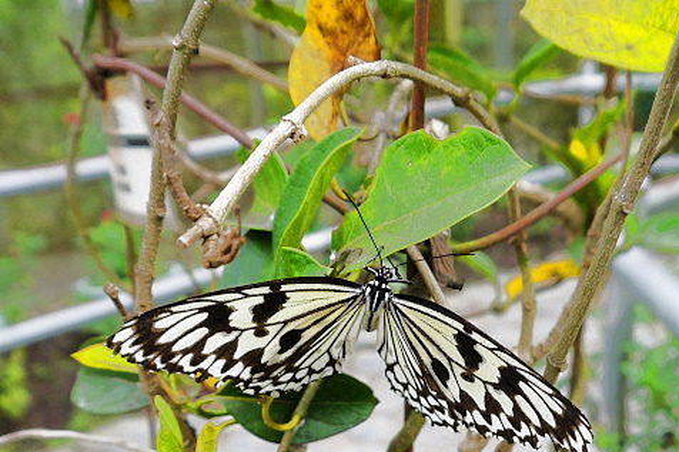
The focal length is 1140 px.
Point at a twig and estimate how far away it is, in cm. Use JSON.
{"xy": [297, 126], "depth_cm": 24.2}
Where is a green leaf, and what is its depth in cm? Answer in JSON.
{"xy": [428, 190], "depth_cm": 26.7}
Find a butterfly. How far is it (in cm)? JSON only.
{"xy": [330, 331], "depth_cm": 28.9}
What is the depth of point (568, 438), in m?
0.28
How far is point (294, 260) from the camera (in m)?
0.28
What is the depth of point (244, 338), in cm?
27.8
